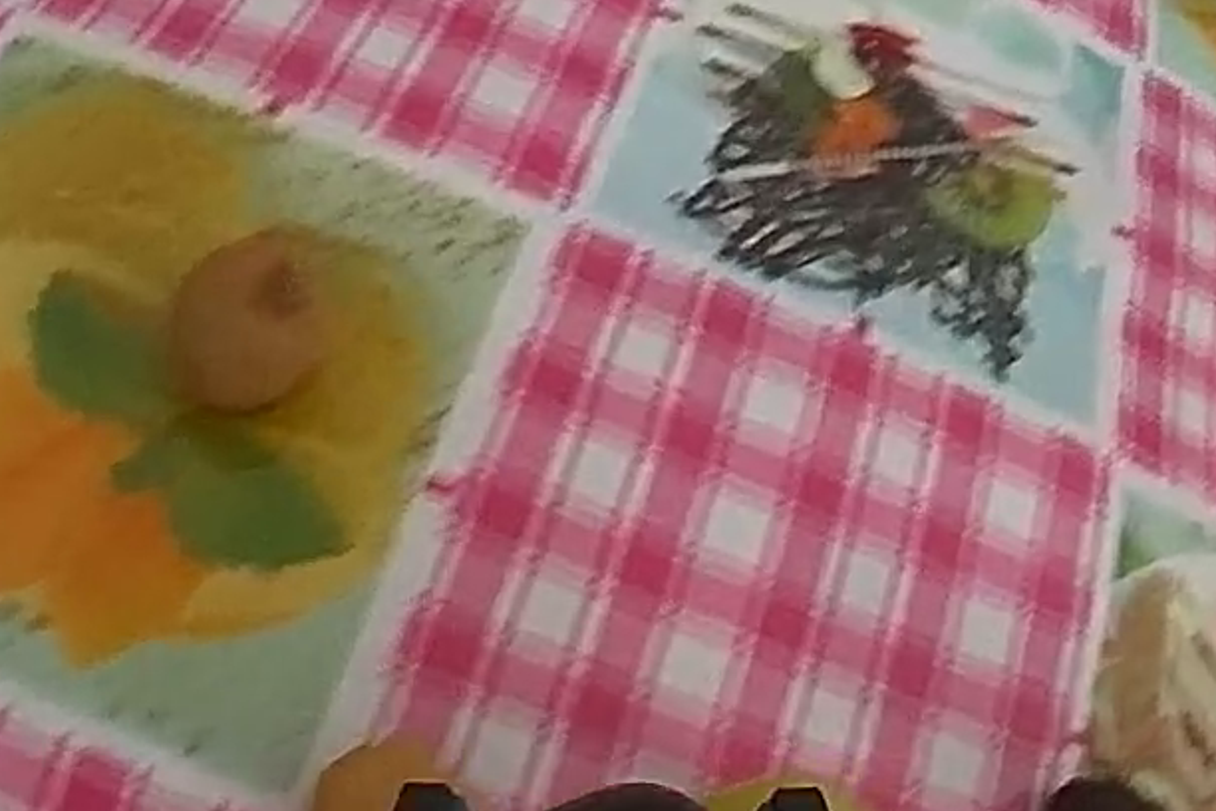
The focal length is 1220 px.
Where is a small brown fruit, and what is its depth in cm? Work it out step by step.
Position in the image: (249, 330)
Endpoints: (223, 248), (262, 408)
Apparent span = sqrt((262 - 223)**2 + (408 - 248)**2) = 165 px
Actual span ~ 2.6 cm
Depth = focal length * actual span / apparent span = 1220 * 2.6 / 165 = 19.2 cm
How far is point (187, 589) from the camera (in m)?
0.185
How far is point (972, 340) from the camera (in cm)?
23.9
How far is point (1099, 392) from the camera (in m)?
0.243
